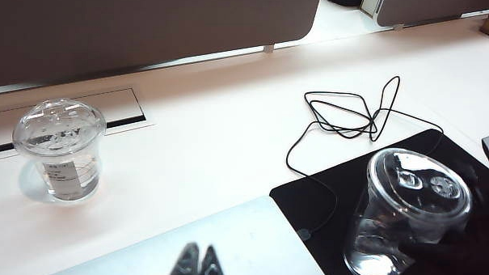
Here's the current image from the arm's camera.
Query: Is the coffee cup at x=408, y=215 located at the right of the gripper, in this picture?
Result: Yes
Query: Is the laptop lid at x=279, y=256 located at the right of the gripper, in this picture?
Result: Yes
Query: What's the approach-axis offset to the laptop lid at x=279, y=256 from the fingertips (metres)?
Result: About 0.224 m
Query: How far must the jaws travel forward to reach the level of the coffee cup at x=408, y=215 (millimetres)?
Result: About 179 mm
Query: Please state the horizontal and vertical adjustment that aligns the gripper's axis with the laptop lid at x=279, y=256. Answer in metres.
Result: 0.055 m right / 0.270 m down
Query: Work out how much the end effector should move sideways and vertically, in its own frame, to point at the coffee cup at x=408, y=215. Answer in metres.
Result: 0.159 m right / 0.160 m down
